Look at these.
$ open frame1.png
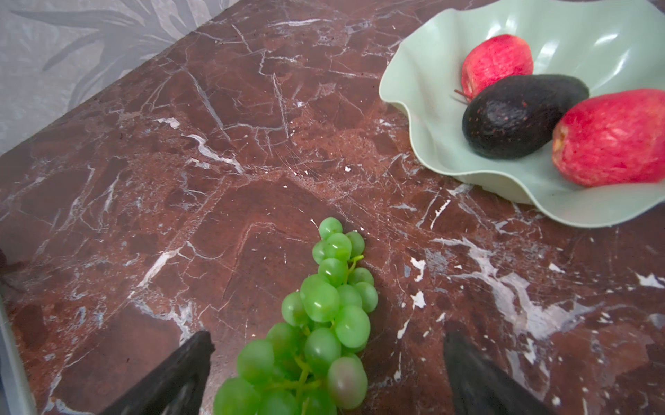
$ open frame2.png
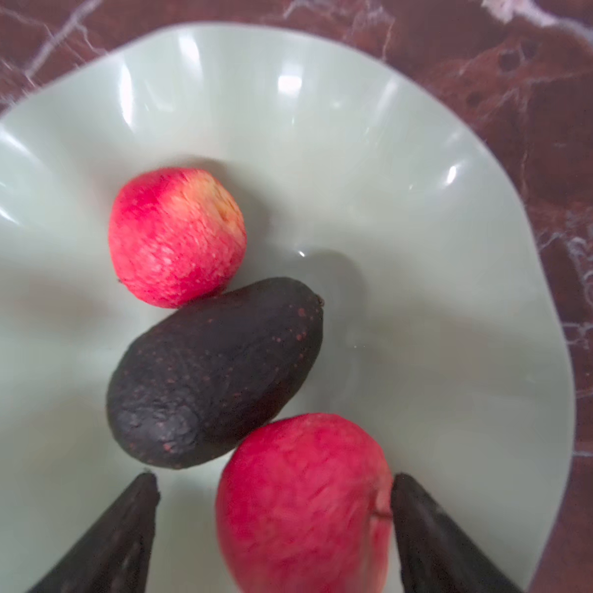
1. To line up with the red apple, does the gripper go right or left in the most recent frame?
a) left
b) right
a
